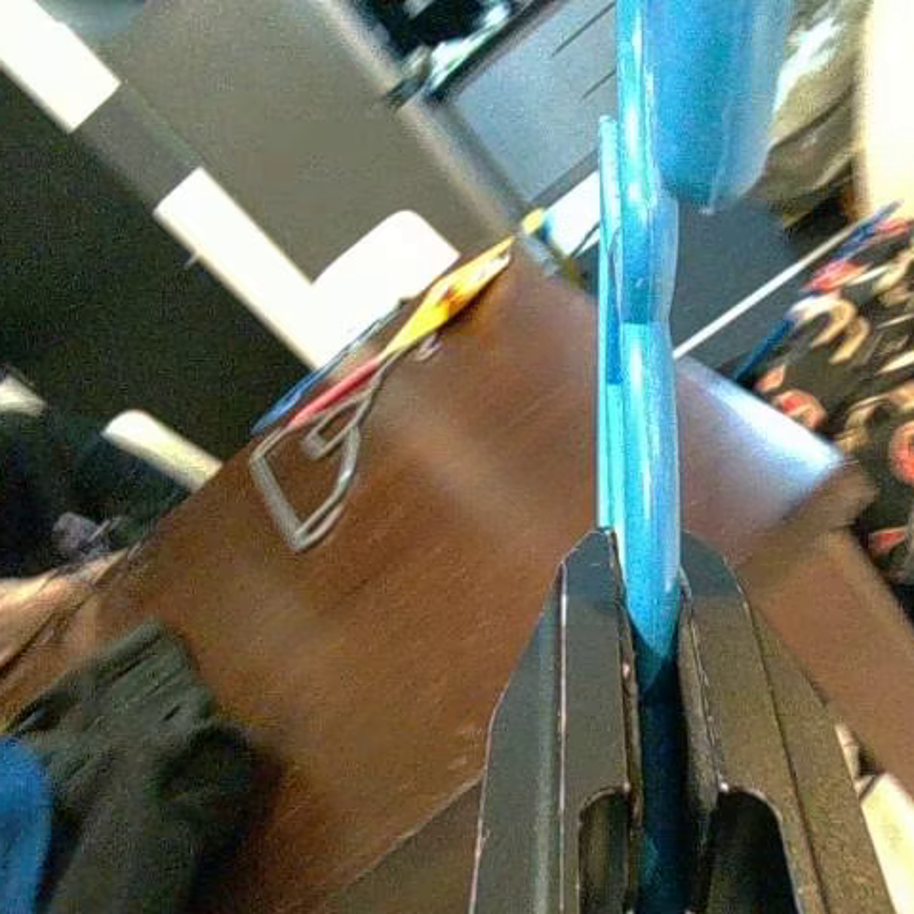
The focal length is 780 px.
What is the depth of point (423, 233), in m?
1.183
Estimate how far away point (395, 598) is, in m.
0.365
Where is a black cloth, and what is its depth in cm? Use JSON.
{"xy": [147, 770], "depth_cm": 29.4}
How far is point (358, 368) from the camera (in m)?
0.755
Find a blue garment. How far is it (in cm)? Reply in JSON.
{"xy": [4, 785], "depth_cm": 31.6}
